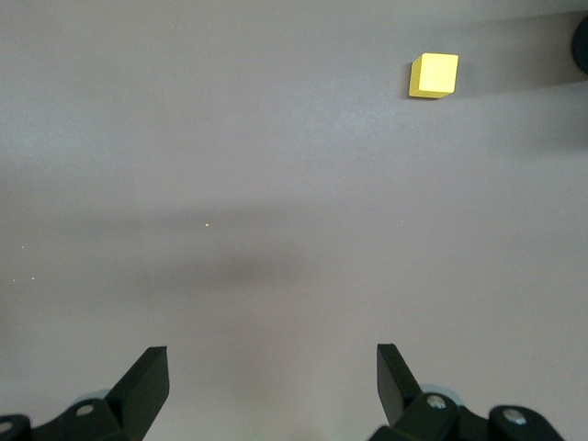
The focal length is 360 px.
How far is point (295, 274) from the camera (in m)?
0.581
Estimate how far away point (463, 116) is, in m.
0.535
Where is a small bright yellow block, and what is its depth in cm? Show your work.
Pixel: (434, 73)
Endpoints: (431, 98), (435, 53)
Size in the image = √((435 − 431)² + (98 − 53)²) = 45 px
Actual size ≈ 5.9 cm
Distance = focal length × actual size ÷ size in the image = 360 × 5.9 ÷ 45 = 47.2 cm
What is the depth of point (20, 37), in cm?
52.6
